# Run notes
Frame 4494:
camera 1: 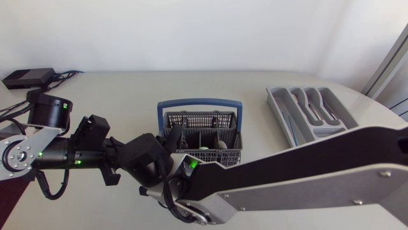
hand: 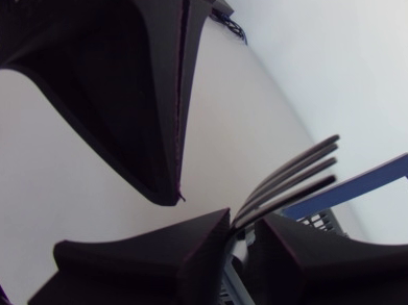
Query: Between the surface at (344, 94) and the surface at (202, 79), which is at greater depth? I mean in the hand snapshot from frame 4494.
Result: The surface at (344, 94)
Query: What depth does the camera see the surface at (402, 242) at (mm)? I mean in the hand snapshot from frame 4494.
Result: 482 mm
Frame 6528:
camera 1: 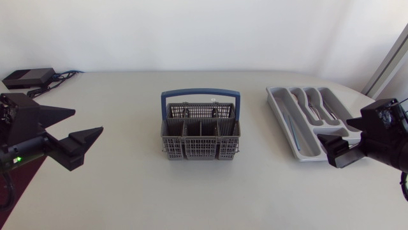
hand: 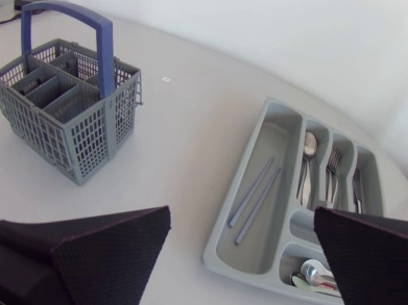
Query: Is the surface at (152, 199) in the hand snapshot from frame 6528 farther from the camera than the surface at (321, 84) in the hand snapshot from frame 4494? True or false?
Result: False
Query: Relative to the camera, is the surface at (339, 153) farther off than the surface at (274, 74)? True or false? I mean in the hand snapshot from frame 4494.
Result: False
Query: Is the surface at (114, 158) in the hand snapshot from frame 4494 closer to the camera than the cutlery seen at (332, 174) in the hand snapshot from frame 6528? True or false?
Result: True
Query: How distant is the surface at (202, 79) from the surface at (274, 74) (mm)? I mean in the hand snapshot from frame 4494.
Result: 416 mm
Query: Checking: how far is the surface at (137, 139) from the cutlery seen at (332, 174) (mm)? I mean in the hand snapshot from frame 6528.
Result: 378 mm
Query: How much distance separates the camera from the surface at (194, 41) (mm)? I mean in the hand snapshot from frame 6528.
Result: 733 mm
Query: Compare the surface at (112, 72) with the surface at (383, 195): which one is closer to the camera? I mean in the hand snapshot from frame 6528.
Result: The surface at (112, 72)
